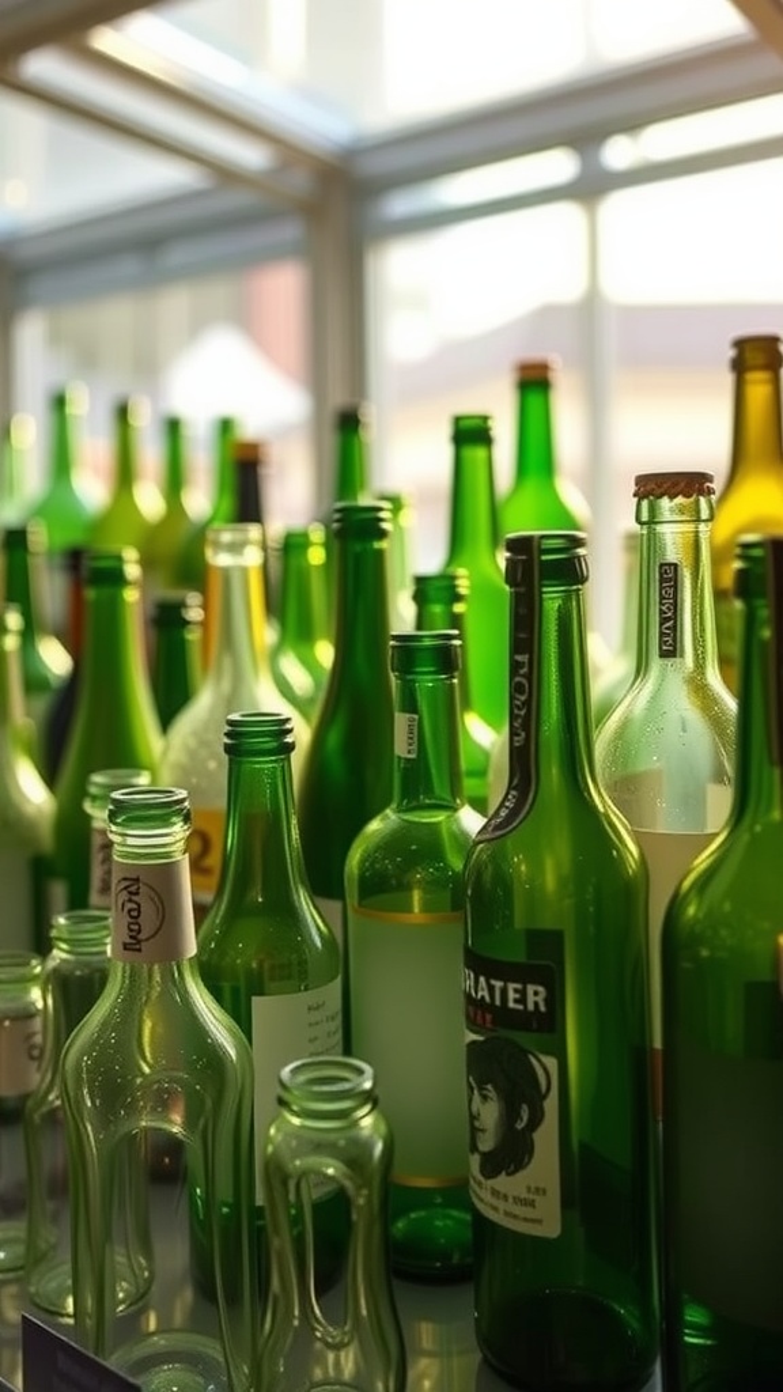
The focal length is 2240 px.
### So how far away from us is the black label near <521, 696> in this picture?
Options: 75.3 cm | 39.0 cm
75.3 cm

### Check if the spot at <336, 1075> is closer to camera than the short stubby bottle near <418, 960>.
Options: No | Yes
Yes

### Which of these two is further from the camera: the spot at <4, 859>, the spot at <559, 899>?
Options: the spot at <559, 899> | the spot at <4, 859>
the spot at <4, 859>

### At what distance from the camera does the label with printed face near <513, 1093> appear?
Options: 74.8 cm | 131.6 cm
74.8 cm

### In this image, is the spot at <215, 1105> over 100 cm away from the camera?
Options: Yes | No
No

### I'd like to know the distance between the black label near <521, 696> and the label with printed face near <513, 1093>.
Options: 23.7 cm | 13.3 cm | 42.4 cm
13.3 cm

